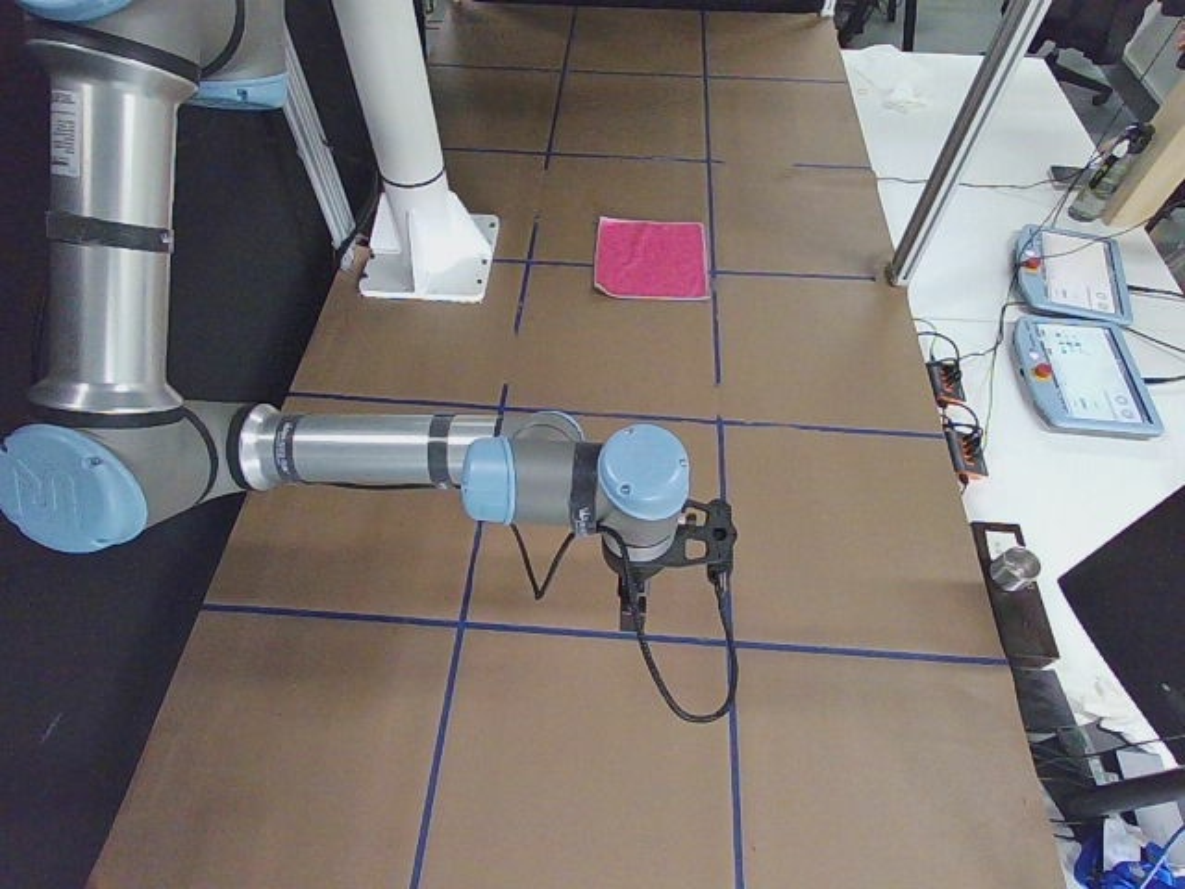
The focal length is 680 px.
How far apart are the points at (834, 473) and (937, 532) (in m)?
0.18
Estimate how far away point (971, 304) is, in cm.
155.9
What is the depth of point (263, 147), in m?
1.26
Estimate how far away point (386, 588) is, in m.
1.05
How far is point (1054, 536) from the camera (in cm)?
121.7
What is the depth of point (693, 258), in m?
1.48
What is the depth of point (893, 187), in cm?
180.0
